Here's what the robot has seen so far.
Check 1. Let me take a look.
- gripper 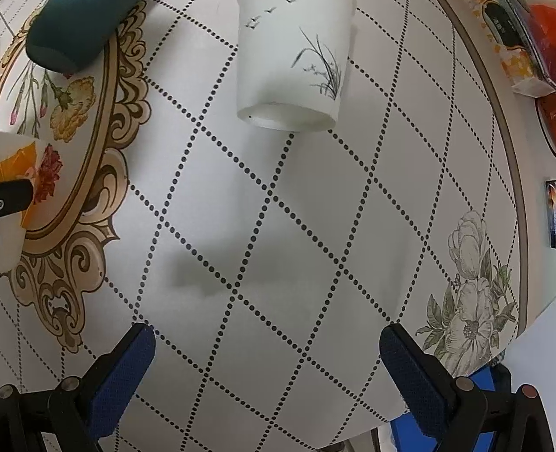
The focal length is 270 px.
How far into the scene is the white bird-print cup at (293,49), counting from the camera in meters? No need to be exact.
0.11

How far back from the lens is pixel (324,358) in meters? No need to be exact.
0.17

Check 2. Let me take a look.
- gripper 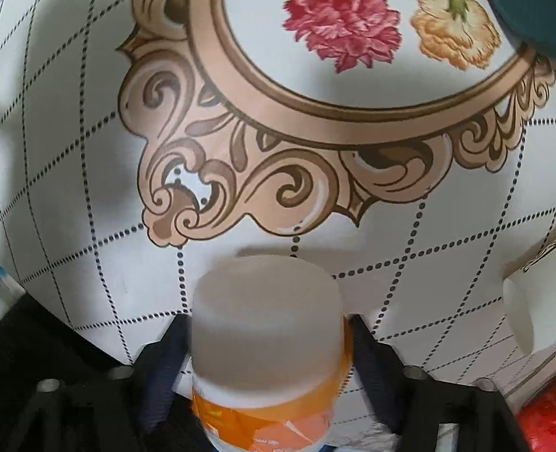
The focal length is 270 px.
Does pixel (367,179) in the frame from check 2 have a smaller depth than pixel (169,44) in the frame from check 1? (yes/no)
yes

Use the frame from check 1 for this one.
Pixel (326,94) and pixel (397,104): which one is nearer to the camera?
pixel (326,94)

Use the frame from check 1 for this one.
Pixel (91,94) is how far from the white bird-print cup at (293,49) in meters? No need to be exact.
0.16

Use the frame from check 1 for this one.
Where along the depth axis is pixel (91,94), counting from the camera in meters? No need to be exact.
0.16

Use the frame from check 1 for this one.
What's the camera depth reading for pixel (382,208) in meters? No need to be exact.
0.18

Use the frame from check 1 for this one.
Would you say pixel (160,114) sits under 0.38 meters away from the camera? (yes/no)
yes

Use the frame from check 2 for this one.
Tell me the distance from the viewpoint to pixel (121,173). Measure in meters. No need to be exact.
0.14

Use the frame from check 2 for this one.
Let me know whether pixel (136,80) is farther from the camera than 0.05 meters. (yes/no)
yes

